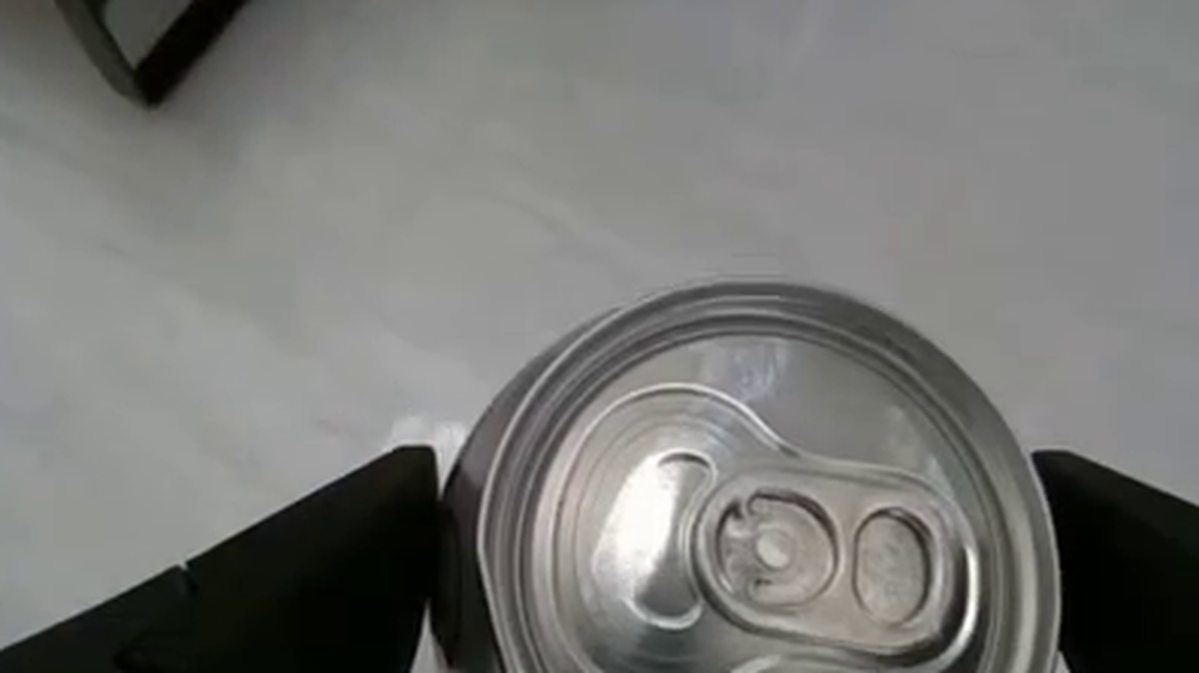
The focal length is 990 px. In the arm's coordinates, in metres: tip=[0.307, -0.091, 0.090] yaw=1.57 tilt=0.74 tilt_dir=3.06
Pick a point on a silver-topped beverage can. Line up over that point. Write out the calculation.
Silver-topped beverage can: at (747, 565)
Where the gripper would land: (734, 492)
Offset right in the image ≈ -0.002 m
Offset up in the image ≈ -0.011 m
Image right, in the arm's axes = (cos(yaw), sin(yaw)) = (cos(1.57), sin(1.57)) = (0.001, 1.000)
Image up, in the arm's axes = (-sin(yaw), cos(yaw)) = (-1.000, 0.001)
Move = offset right * image right + offset up * image up = -0.002 * (0.001, 1.000) + (-0.011) * (-1.000, 0.001) = (0.011, -0.002) m
Goal = tip + move = (0.307, -0.091) + (0.011, -0.002) = (0.318, -0.093) m
Length of the move = sqrt(0.011^2 + (-0.002)^2) = 0.011 m
Lined up to begin with (within 0.02 m)? 0.011 < 0.02, so yes
